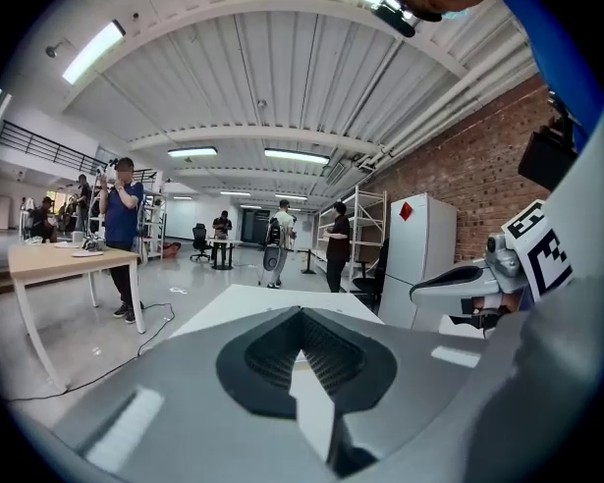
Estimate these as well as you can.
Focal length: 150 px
Operator: Say whether the spot at pixel (395, 311) sits closer to the lens than the spot at pixel (213, 269) does.
Robot: yes
Operator: I want to know how far the spot at pixel (192, 146) is from the camera. Round it. Answer in a sentence.
Robot: The depth at the spot at pixel (192, 146) is 2.6m.
Operator: How far is the spot at pixel (370, 176) from the spot at pixel (213, 269)? Round it. Answer in a sentence.
Robot: The actual distance between the spot at pixel (370, 176) and the spot at pixel (213, 269) is close to 4.5m.
